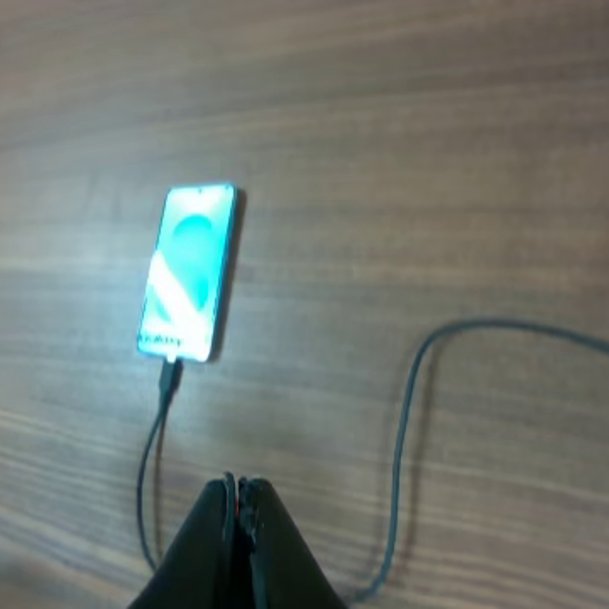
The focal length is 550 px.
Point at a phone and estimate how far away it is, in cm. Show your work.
Position in the image: (186, 271)
Endpoints: (174, 358), (203, 185)
Apparent size = √((203 - 174)² + (358 - 185)²) = 175 px
Real size ≈ 14.8 cm
Distance = focal length × real size / apparent size = 550 × 14.8 / 175 = 46.5 cm
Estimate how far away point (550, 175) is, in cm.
35.9
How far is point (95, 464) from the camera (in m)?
0.44
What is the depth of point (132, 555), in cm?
40.6
